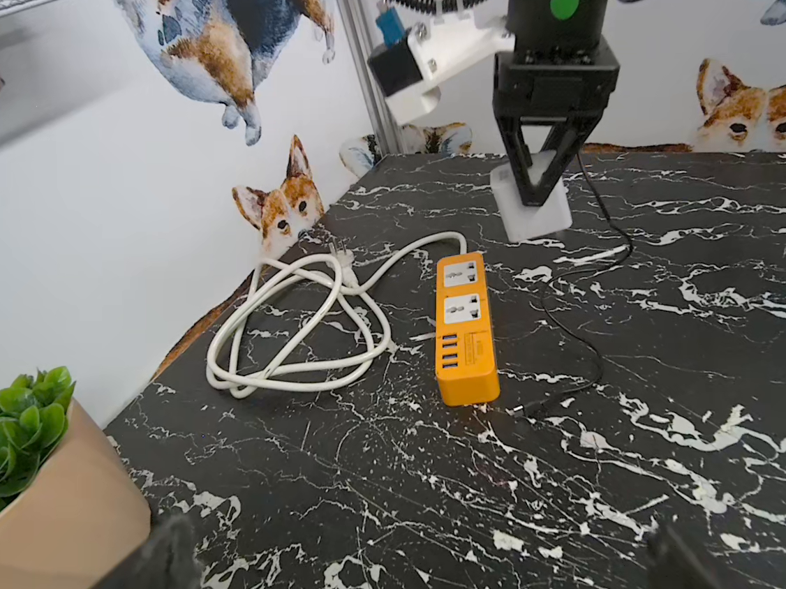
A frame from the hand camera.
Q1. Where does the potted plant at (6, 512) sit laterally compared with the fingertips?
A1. 23.1 centimeters to the left, approximately.

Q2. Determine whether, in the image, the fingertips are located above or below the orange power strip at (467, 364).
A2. The fingertips appear below the orange power strip at (467, 364) in the image.

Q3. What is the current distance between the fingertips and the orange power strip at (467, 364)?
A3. Looks like 28.9 centimeters.

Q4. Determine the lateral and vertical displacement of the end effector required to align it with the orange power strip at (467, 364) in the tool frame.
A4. It's 3.6 centimeters to the right and 14.0 centimeters down in the gripper's frame.

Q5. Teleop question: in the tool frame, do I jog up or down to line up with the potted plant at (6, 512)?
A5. In the gripper's own frame, pointing straight at the potted plant at (6, 512) requires the gripper to move down.

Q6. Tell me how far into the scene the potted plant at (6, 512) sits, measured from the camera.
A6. That's 26.0 centimeters.

